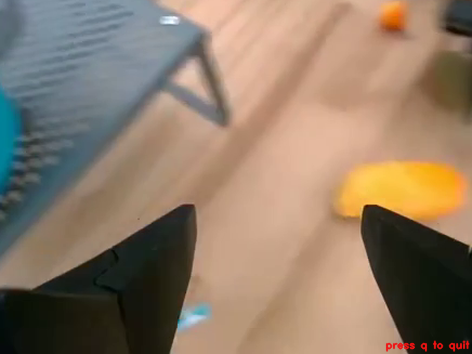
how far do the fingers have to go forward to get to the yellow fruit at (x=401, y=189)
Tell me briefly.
Roughly 20 cm.
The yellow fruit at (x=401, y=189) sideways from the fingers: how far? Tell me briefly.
13 cm right, approximately.
